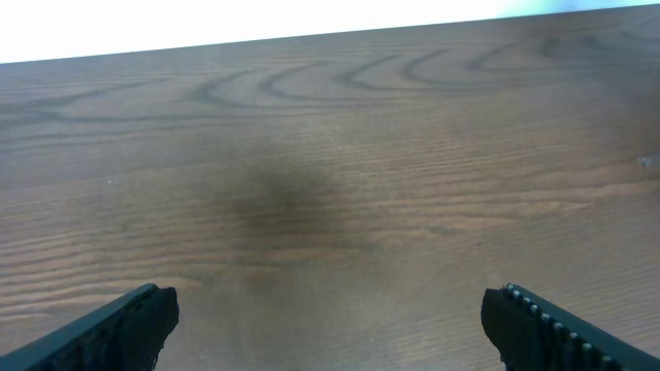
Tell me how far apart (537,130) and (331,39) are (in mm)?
319

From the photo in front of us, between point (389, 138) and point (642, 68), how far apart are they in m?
0.45

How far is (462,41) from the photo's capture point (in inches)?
20.70

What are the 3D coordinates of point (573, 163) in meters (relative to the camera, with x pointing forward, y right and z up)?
(0.423, 0.307, 0.029)

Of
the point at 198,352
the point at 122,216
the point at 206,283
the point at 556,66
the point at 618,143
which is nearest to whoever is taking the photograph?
the point at 198,352

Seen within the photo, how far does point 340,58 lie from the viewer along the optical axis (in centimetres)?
48.8

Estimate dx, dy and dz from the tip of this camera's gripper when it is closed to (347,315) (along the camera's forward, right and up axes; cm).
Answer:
(22.2, 1.4, -9.0)

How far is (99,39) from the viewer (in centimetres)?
44.8

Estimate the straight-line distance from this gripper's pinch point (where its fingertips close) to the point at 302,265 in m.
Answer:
0.25

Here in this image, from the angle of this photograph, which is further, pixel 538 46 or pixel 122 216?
pixel 538 46

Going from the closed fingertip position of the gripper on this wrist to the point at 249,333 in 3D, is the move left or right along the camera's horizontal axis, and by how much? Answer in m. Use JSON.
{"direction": "left", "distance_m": 0.075}

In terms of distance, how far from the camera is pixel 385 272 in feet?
1.11

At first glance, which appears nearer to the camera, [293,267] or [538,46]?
[293,267]

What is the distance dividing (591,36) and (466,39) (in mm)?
223

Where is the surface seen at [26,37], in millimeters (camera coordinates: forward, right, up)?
(425, -392, 190)

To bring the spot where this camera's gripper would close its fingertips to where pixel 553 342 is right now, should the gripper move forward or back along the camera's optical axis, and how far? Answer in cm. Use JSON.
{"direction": "back", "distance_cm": 2.4}

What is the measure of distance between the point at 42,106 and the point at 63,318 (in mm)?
275

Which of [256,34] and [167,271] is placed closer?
[167,271]

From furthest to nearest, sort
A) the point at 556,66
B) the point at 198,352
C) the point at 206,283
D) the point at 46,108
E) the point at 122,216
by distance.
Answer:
the point at 556,66, the point at 46,108, the point at 122,216, the point at 206,283, the point at 198,352

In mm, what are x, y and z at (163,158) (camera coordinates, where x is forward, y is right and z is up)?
(389, -197, 32)

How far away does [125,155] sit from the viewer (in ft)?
1.27

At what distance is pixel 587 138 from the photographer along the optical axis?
0.44 metres

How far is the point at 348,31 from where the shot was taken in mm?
519

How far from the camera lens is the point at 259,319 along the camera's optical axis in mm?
310

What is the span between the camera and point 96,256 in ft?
1.08

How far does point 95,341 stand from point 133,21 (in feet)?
1.62

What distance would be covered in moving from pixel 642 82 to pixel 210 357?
69.0 centimetres
